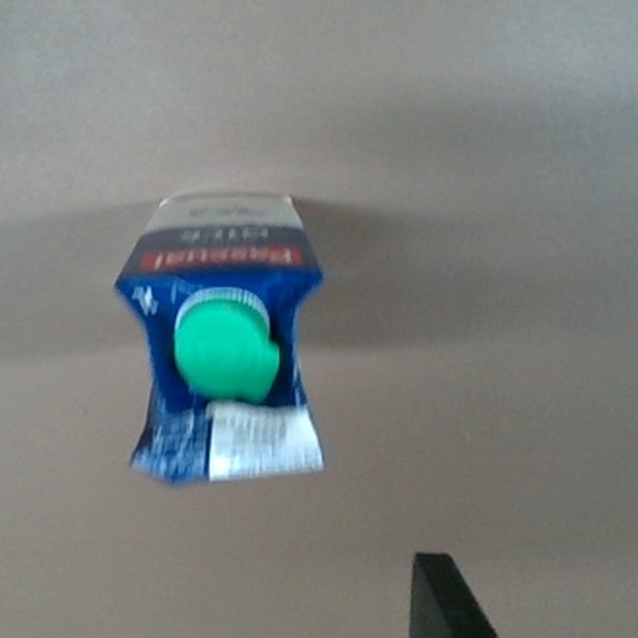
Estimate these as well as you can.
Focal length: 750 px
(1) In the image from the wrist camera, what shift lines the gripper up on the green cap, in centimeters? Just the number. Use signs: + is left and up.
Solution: -0.6, +4.3
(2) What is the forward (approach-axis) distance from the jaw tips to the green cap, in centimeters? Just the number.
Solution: 7.6
